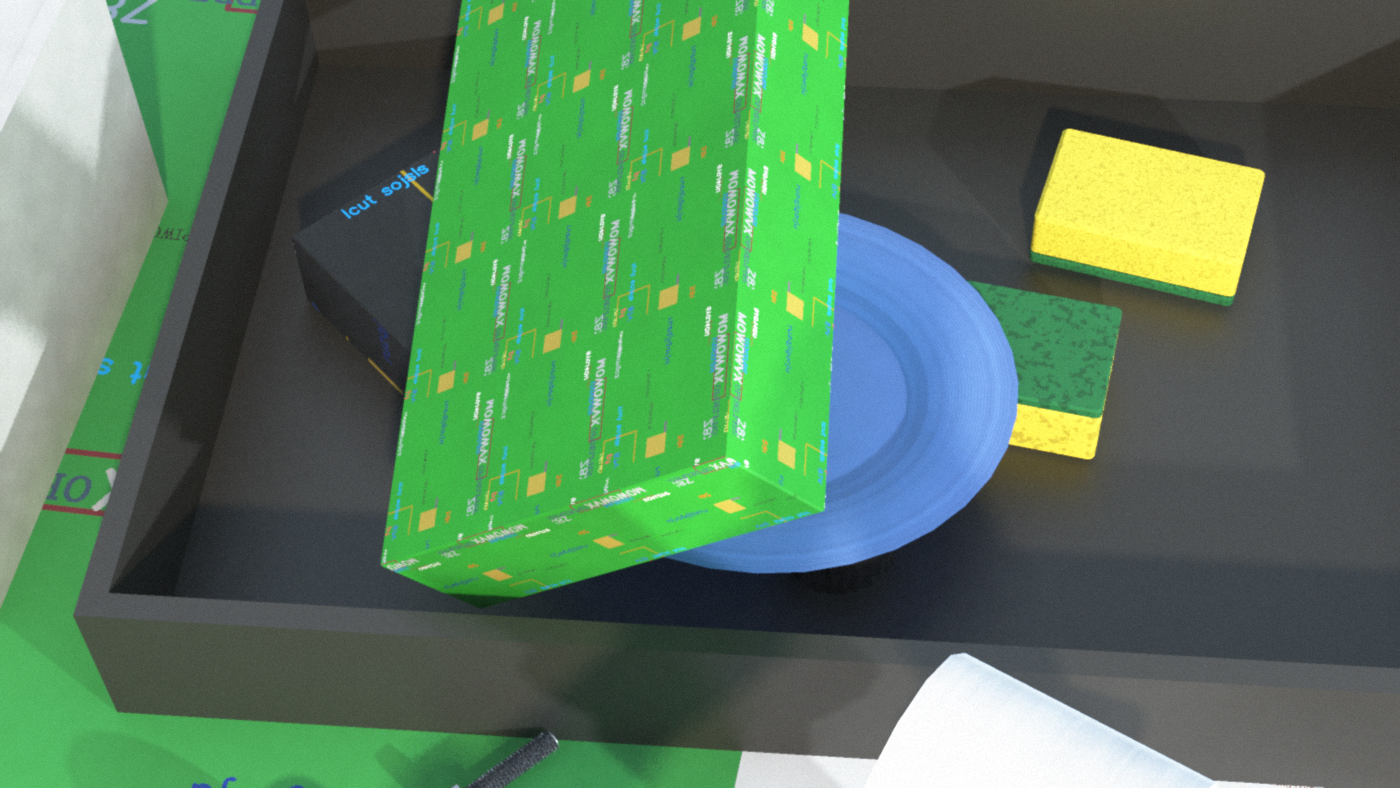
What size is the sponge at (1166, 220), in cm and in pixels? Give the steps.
True span ~ 9.7 cm
Edge pixels: (1043, 192), (1248, 239)
Span in pixels = sqrt((1248 - 1043)**2 + (239 - 192)**2) = 210 px
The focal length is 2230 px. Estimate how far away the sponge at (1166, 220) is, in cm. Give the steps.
Depth = focal length * true span / span in pixels = 2230 * 9.7 / 210 = 103.0 cm
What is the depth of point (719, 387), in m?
0.78
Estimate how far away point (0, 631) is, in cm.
95.9
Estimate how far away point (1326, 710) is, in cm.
84.9
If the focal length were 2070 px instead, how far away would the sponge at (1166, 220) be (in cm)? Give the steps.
Depth = focal length * true span / span in pixels = 2070 * 9.7 / 210 = 95.6 cm
